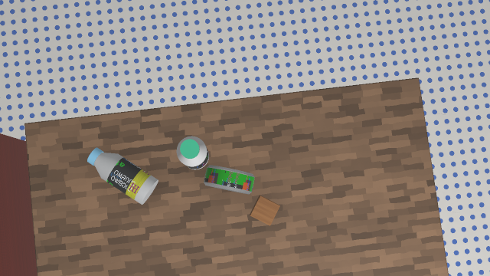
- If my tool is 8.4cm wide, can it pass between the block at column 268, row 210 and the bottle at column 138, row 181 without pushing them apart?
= yep
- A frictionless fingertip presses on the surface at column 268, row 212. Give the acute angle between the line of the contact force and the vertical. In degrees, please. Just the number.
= 0
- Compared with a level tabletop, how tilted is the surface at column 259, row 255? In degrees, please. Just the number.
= 0
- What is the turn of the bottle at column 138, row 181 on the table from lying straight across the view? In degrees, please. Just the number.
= 33
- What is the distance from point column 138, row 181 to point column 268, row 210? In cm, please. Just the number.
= 22.9
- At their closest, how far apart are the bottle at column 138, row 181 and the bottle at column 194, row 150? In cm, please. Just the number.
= 5.2
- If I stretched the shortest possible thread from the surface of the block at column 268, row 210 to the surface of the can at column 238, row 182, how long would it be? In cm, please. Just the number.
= 1.5
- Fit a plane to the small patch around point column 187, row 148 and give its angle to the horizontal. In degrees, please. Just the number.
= 0
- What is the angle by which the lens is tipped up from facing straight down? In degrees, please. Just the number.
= 6
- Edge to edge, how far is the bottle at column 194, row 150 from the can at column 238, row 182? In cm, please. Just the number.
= 0.7
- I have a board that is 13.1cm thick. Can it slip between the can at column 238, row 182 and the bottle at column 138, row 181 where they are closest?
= nope
